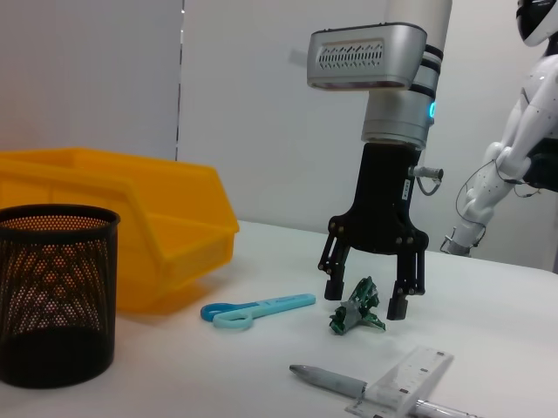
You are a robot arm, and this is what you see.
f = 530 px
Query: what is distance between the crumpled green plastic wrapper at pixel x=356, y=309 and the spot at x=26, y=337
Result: 265 mm
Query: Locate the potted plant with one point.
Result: I can't find the potted plant in this picture.
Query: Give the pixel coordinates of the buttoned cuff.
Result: There isn't a buttoned cuff in this view.
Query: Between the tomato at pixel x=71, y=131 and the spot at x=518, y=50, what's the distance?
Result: No tomato in view, so I can't say.
